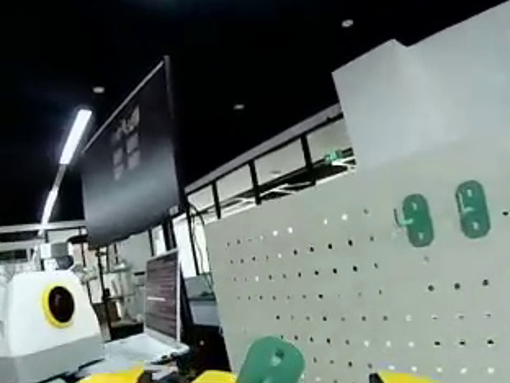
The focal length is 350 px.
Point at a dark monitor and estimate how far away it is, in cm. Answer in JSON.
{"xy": [164, 267], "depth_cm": 93.2}
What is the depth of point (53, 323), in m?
0.168
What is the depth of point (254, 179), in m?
4.833
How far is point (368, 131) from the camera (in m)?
2.817
